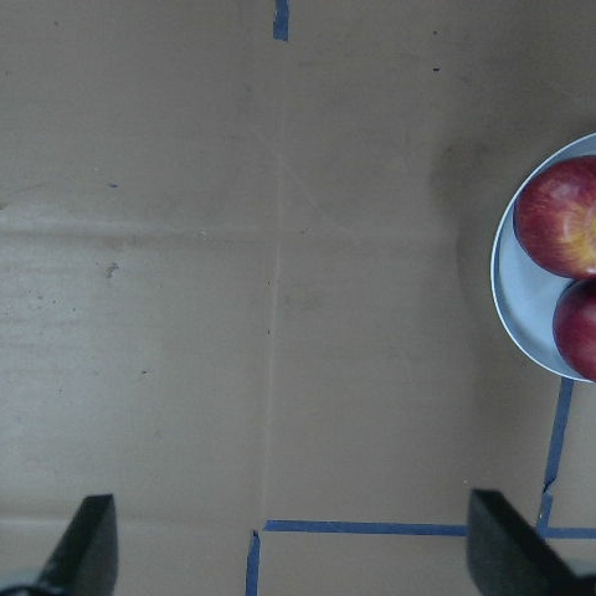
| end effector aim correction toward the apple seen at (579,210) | Right 19.0 cm, up 9.2 cm. |
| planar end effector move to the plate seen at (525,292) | Right 19.3 cm, up 3.5 cm. |
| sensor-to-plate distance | 42.6 cm. |
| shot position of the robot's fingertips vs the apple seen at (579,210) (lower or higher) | Lower. |
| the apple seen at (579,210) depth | 35.1 cm. |
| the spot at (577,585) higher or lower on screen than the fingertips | Lower. |
